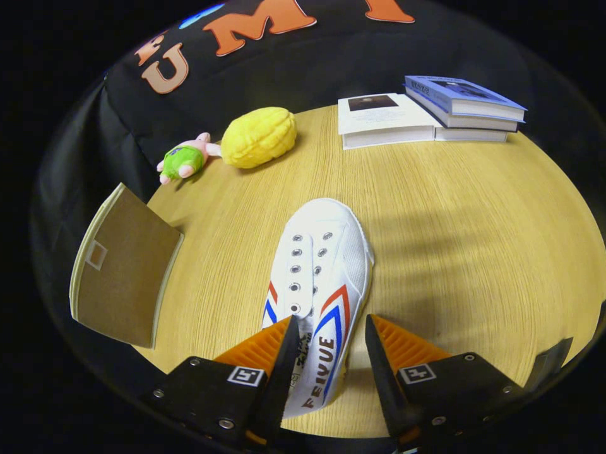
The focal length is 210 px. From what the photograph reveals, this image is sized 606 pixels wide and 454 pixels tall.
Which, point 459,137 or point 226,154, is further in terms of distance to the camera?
point 226,154

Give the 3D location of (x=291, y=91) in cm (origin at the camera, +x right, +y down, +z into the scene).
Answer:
(-5.9, -52.0, 55.4)

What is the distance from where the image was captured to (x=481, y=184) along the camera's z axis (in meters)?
0.190

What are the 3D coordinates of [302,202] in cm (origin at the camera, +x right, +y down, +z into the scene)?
(-0.1, -3.8, 28.4)

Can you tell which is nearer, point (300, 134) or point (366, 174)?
point (366, 174)

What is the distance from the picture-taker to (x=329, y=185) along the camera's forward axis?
282 mm

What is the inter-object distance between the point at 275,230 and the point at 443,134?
315 mm

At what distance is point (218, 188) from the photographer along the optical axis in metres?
0.405

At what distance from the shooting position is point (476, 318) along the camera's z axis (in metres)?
0.118

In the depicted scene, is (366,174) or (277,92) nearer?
(366,174)

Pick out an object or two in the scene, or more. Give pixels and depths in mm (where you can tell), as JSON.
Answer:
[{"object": "storage box", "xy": [124, 277]}, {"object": "yellow plush", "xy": [259, 137], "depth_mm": 325}, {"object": "wooden table", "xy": [477, 251], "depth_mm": 154}, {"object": "white canvas shoe", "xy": [319, 265]}]

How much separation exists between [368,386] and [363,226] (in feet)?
0.632

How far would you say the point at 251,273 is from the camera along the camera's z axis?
0.804 feet

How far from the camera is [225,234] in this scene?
1.020 feet

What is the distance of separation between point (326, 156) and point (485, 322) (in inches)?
13.31

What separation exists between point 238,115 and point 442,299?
0.870 meters

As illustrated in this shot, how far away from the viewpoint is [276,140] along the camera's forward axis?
0.336 metres

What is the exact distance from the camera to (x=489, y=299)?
0.122 metres
